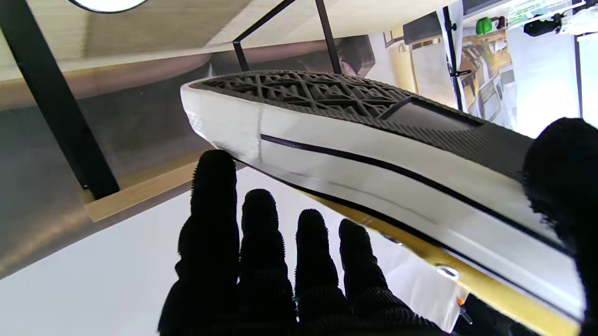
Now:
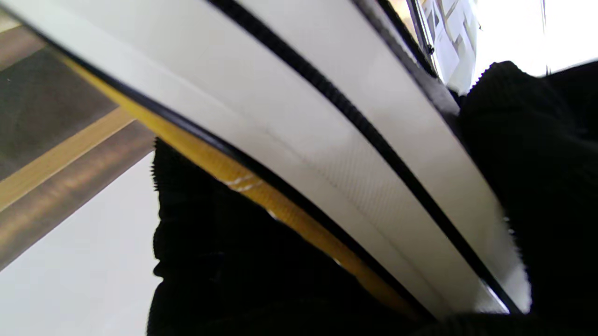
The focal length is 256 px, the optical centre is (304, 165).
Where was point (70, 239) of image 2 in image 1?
[124, 237]
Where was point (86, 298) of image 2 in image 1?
[114, 299]
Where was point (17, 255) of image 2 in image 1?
[78, 239]
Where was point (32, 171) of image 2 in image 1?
[177, 173]
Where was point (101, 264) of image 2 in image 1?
[138, 270]
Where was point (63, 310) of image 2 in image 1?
[91, 304]
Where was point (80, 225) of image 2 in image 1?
[137, 227]
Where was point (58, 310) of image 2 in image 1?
[87, 303]
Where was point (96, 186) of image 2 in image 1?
[162, 197]
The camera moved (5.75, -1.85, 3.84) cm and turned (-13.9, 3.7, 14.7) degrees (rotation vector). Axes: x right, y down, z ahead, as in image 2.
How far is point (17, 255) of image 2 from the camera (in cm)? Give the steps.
Same point in image 1: (78, 239)
Lens distortion: too large to triangulate
Estimated depth ≈ 33.0 cm
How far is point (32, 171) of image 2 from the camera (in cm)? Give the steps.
Same point in image 1: (177, 173)
Lens distortion: too large to triangulate
Estimated depth ≈ 16.2 cm
